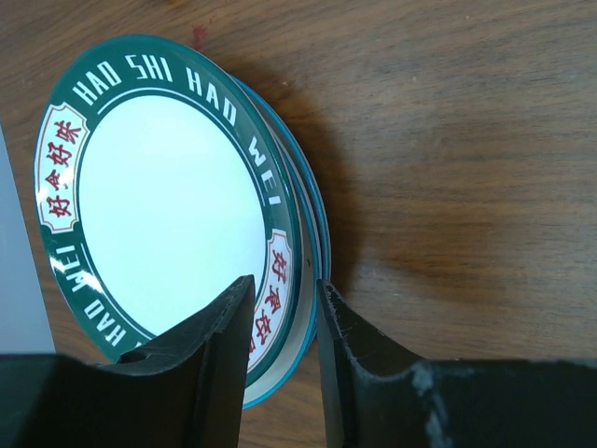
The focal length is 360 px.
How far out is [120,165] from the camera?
8.49 inches

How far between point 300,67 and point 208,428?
6.35 inches

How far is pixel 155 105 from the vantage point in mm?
191

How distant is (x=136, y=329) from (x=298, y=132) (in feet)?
0.544

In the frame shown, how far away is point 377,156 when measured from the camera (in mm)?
172

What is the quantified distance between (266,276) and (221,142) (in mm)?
69

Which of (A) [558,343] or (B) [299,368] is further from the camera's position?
(B) [299,368]

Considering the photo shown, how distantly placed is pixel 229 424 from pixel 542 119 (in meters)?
0.153

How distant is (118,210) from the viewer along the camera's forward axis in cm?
22.5

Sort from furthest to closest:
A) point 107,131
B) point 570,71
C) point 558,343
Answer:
point 107,131 → point 558,343 → point 570,71

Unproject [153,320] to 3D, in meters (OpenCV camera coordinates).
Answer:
(-0.097, 0.060, 0.232)

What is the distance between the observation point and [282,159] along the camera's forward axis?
0.152 metres

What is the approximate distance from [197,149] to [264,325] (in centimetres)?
9.6

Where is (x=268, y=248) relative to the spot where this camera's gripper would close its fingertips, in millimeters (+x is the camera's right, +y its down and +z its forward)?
(-9, -14, 27)

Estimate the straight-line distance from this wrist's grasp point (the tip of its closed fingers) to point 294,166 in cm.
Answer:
5.2

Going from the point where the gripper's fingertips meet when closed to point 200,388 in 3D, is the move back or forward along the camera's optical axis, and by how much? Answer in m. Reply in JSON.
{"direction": "back", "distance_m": 0.081}

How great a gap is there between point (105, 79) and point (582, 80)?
0.220 meters

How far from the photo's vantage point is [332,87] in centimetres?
17.4

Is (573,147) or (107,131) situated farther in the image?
(107,131)

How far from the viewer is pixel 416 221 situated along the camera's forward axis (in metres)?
0.171

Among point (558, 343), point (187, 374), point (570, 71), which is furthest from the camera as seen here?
point (558, 343)

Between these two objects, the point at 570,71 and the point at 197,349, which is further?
the point at 570,71

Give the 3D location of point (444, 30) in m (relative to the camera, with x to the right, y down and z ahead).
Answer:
(0.057, -0.081, 0.148)

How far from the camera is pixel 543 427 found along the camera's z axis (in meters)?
0.030

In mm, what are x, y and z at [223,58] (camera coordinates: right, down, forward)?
(-44, -92, 198)

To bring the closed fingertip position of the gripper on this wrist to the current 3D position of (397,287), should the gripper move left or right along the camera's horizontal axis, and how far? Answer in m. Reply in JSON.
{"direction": "right", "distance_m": 0.055}

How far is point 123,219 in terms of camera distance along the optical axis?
0.226 meters
